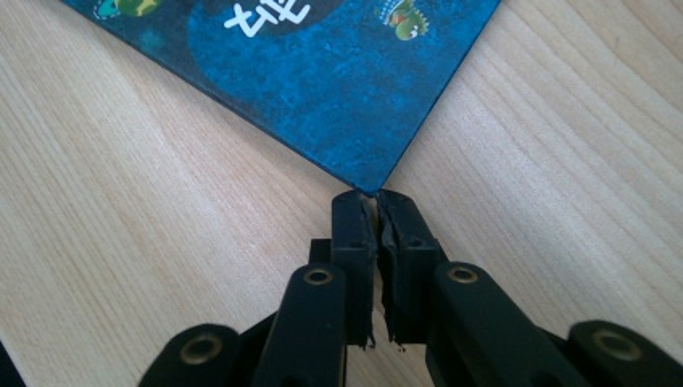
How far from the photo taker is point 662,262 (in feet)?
0.36

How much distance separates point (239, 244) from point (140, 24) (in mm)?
71

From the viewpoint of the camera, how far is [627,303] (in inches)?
4.24

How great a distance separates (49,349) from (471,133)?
0.511 ft

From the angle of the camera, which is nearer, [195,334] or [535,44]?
[195,334]

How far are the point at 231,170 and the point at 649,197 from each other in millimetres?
136

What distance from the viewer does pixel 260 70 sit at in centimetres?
9.9

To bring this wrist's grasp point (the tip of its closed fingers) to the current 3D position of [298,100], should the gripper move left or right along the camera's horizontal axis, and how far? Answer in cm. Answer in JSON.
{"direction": "left", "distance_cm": 2.1}

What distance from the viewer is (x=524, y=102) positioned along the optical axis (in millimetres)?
115

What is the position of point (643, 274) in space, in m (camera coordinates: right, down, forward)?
(0.094, 0.025, 0.108)

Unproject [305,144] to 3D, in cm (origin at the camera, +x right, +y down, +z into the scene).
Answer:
(-1.0, -1.4, 9.8)

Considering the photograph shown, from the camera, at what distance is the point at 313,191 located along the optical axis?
0.12 metres

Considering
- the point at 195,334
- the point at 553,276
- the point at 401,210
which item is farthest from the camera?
the point at 553,276

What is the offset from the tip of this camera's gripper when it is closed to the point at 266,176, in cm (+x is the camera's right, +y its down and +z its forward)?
(-3.4, -1.2, 0.5)

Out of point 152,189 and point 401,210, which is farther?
point 152,189

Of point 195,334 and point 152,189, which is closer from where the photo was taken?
point 195,334

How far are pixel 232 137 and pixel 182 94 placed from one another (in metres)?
0.02

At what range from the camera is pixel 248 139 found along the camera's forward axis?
4.67 inches

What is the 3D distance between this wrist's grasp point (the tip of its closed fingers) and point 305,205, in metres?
0.02

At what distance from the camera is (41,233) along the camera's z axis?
118mm

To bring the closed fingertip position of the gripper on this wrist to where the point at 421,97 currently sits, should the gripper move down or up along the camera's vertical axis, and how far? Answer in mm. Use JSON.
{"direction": "up", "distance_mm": 33}

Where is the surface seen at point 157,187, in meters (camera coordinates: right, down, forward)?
(-0.062, -0.002, 0.118)

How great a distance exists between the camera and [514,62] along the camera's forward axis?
0.12m

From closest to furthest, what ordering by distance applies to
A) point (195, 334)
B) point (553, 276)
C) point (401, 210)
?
point (195, 334) < point (401, 210) < point (553, 276)

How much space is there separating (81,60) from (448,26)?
126mm

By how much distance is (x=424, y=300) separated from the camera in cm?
7.3

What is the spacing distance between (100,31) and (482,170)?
142 mm
